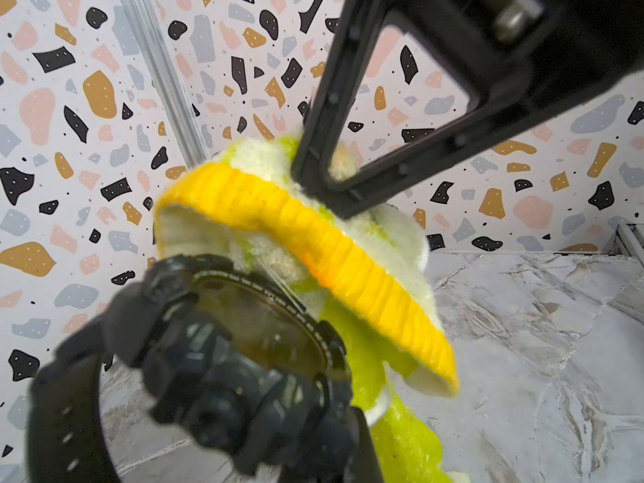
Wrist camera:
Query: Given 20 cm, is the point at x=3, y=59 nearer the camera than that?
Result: No
